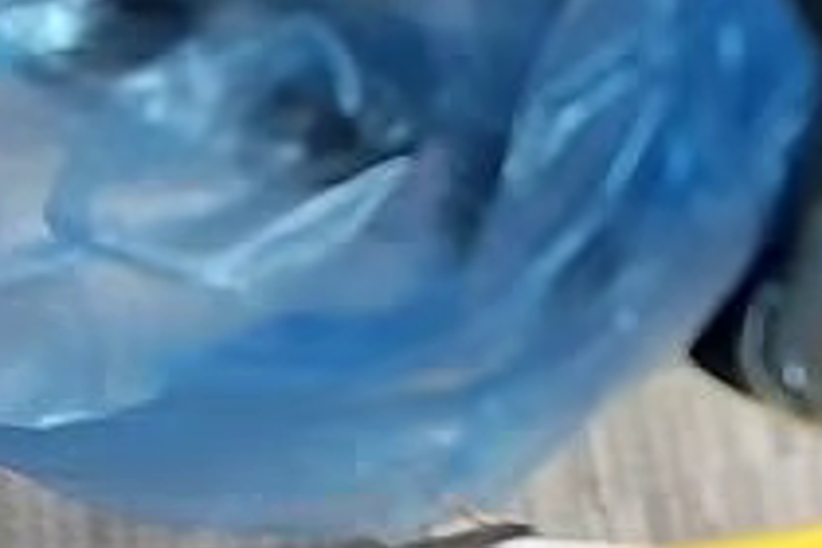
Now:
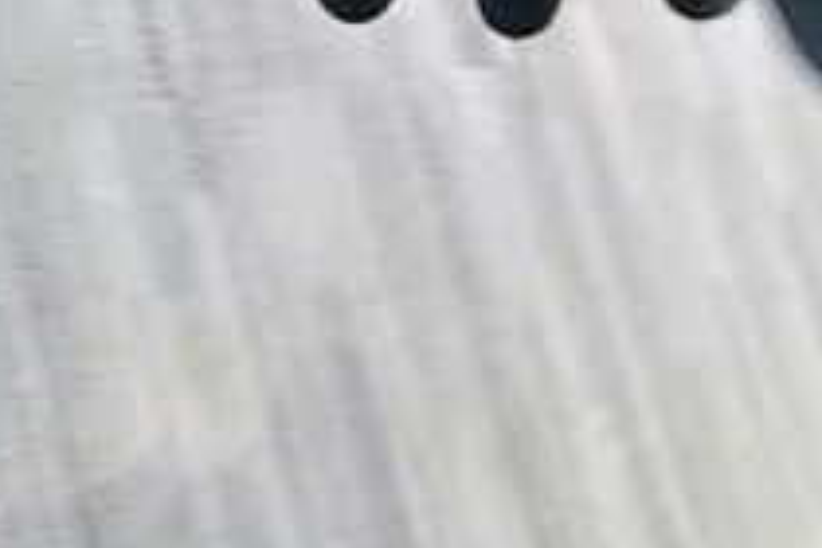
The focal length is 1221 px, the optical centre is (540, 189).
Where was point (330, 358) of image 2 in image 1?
hidden
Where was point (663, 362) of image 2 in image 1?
hidden
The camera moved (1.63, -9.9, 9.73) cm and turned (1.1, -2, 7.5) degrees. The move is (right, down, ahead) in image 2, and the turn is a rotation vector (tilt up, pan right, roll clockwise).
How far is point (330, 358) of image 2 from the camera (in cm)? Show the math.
Same point in image 1: hidden, so can't triangulate
Depth: about 70.3 cm
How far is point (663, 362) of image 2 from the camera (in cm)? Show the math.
Same point in image 1: hidden, so can't triangulate
Depth: about 84.3 cm
